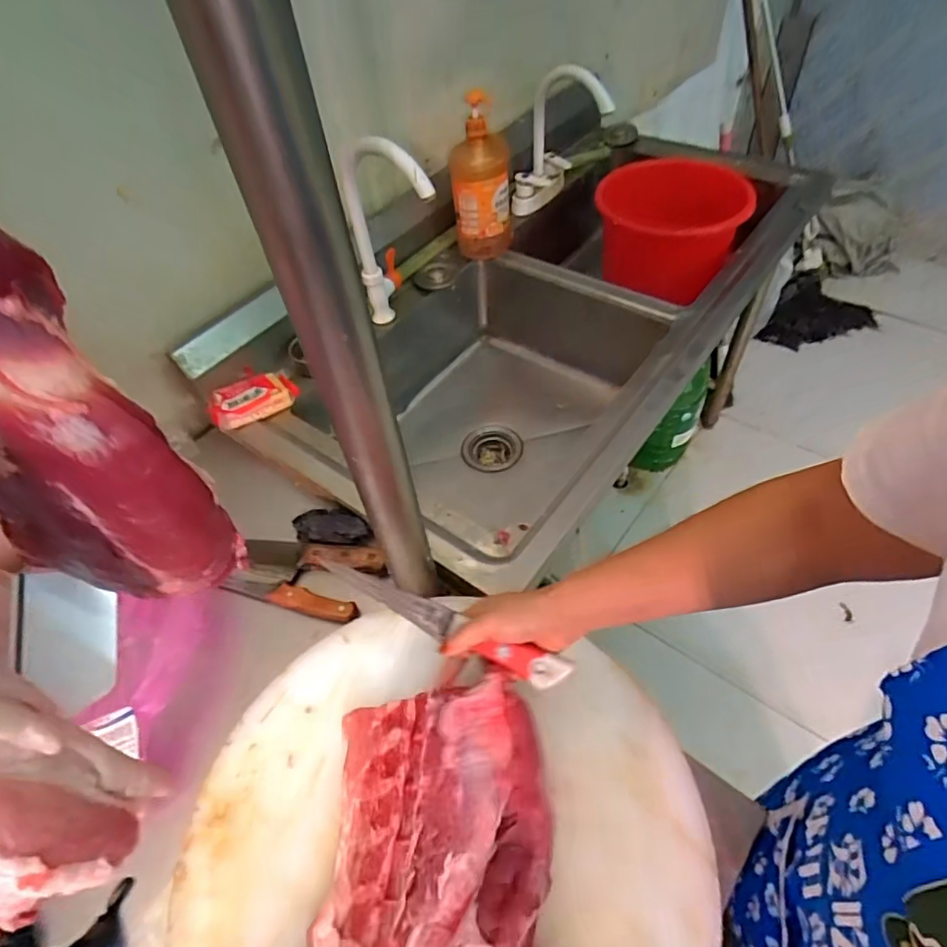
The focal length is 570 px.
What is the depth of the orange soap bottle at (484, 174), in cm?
104.7
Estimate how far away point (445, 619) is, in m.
0.54
